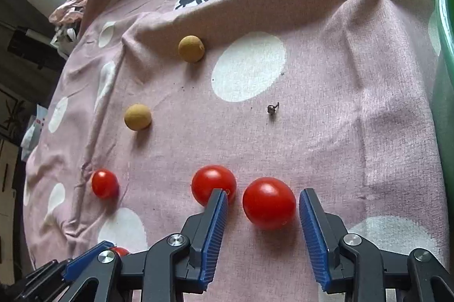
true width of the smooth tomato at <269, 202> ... 0.027 m
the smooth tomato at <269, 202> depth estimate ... 0.119 m
